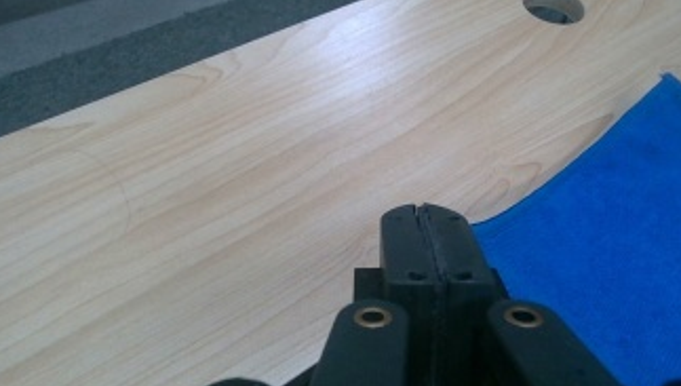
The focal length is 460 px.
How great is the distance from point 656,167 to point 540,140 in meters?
0.068

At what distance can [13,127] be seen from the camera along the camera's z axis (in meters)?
1.069

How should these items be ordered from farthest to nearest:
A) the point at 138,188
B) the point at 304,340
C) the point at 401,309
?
the point at 138,188 → the point at 304,340 → the point at 401,309

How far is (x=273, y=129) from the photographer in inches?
10.87

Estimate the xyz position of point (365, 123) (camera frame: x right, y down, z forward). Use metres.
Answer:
(0.016, -0.042, 0.280)

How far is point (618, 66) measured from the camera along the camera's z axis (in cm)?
31.5

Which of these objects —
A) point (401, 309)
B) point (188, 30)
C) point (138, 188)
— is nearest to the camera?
point (401, 309)

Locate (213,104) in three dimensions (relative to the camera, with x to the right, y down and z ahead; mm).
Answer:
(-77, -54, 288)

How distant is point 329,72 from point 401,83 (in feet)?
0.156

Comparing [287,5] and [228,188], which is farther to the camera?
[287,5]

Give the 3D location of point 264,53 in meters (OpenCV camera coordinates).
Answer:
(-0.050, -0.093, 0.316)

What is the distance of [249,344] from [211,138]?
0.126 metres

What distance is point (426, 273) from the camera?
8.4cm

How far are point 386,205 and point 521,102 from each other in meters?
0.123

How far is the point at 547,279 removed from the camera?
21.7 centimetres

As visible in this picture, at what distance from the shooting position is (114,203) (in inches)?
9.65

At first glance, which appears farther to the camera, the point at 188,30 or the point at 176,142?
the point at 188,30

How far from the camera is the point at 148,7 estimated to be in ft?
4.360

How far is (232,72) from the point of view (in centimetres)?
30.5

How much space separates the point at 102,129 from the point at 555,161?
0.871ft

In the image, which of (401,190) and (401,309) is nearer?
(401,309)

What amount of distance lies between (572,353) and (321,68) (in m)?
0.273

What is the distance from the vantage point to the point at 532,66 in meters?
0.313
